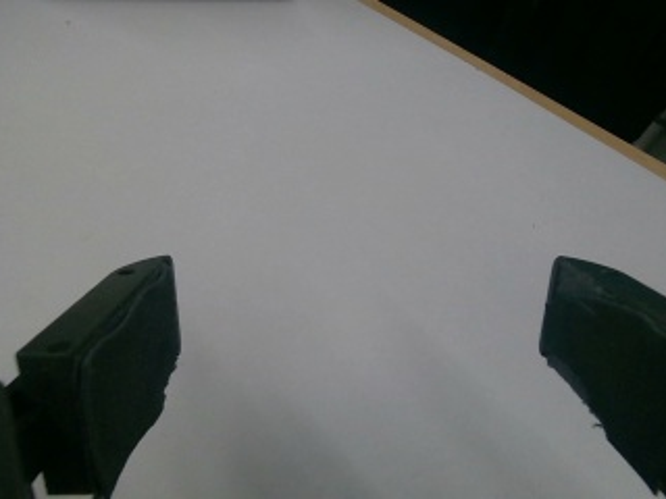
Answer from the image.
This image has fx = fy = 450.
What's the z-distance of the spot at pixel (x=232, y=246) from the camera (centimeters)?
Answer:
17.4 centimeters
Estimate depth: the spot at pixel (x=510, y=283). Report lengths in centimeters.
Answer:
20.3 centimeters
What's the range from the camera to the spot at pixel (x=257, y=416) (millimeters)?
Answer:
129 millimeters
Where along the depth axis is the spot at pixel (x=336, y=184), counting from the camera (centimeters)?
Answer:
22.2 centimeters
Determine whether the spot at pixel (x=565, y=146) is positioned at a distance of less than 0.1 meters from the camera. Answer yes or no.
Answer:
no
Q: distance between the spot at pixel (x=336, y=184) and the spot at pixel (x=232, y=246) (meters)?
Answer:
0.070 meters
